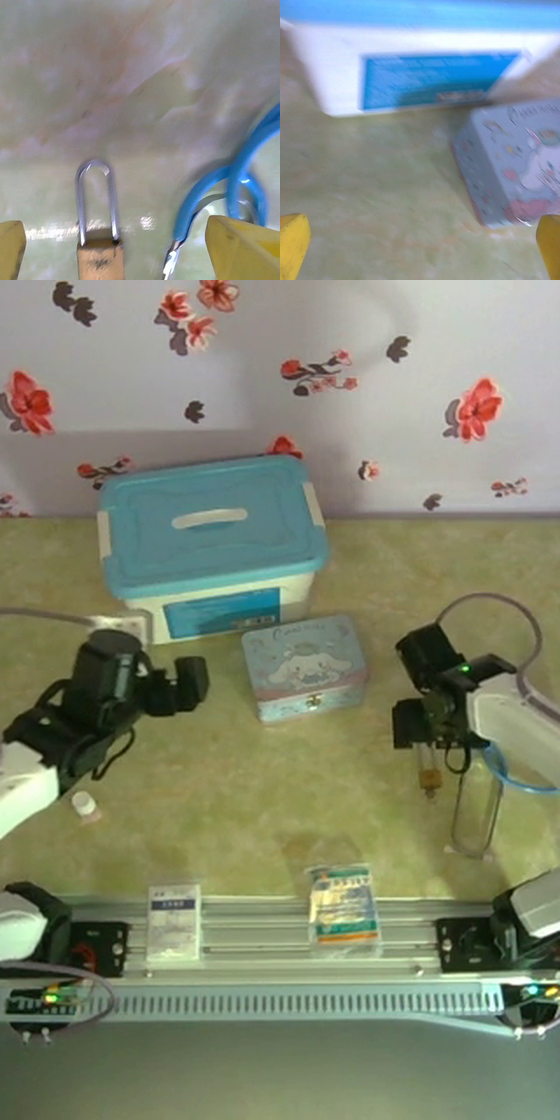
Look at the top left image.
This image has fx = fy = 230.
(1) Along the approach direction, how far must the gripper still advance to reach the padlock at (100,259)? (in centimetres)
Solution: 3.0 centimetres
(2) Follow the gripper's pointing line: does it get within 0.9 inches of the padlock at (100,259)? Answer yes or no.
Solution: no
